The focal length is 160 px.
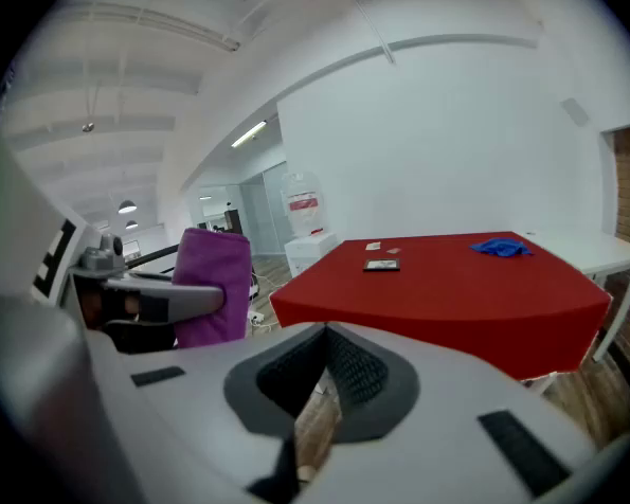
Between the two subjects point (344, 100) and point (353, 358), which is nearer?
point (353, 358)

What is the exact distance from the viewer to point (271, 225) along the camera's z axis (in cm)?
461.5

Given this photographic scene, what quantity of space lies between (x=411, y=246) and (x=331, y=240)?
56.6cm

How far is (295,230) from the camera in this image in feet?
3.656

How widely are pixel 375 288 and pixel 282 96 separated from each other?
68.95 inches

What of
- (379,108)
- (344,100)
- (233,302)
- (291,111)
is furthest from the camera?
(291,111)

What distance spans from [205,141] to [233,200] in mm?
3000

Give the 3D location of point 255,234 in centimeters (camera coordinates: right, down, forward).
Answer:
(-198.2, -57.3, 516.5)

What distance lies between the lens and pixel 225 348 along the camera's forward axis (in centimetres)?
6.8

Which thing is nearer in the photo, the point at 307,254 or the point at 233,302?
the point at 233,302

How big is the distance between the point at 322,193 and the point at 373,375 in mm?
1294

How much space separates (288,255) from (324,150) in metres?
0.860

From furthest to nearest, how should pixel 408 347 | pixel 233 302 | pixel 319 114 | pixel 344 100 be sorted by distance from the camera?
pixel 319 114
pixel 344 100
pixel 233 302
pixel 408 347

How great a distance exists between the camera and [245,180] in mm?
4277

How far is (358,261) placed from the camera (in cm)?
79.9

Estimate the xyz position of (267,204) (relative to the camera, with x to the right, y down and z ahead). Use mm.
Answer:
(-1402, -1370, 4477)

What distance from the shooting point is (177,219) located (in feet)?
11.238

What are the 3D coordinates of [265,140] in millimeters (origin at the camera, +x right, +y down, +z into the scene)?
(-1284, -2802, 3440)

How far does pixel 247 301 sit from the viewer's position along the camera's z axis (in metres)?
0.157

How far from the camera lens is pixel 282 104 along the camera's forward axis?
1.139 meters

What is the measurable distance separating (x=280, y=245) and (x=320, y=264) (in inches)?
152.31

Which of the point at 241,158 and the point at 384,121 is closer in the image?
the point at 384,121

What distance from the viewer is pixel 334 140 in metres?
1.042
